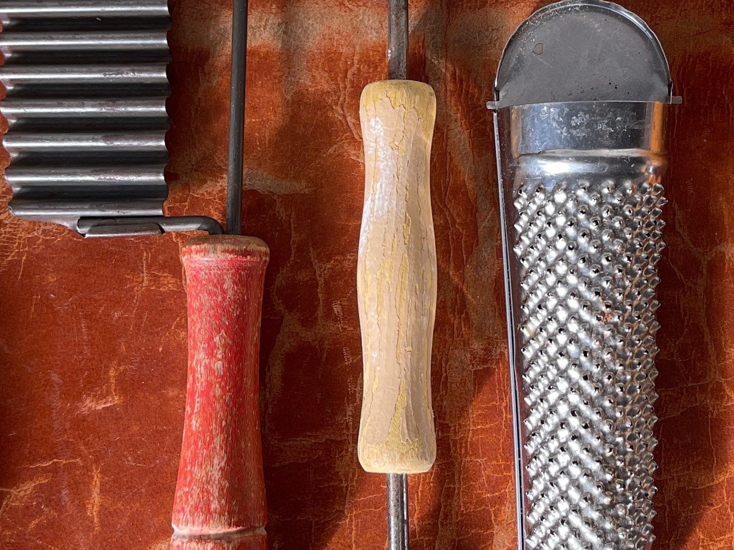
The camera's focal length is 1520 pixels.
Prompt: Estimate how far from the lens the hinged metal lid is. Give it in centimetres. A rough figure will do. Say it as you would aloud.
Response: thirty-four centimetres

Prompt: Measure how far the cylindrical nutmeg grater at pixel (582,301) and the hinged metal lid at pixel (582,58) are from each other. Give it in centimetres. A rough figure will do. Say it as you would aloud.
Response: five centimetres

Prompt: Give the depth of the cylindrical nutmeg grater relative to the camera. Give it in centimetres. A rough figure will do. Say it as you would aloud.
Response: thirty-three centimetres

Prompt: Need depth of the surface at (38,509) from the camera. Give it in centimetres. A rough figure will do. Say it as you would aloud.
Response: thirty-five centimetres

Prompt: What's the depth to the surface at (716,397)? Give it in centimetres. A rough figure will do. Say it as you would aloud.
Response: thirty-five centimetres

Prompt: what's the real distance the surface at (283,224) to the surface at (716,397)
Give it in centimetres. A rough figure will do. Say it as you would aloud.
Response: eleven centimetres

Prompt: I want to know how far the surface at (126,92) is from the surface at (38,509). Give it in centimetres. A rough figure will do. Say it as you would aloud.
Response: ten centimetres

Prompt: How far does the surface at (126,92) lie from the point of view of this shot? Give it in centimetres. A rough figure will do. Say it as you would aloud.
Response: thirty-five centimetres

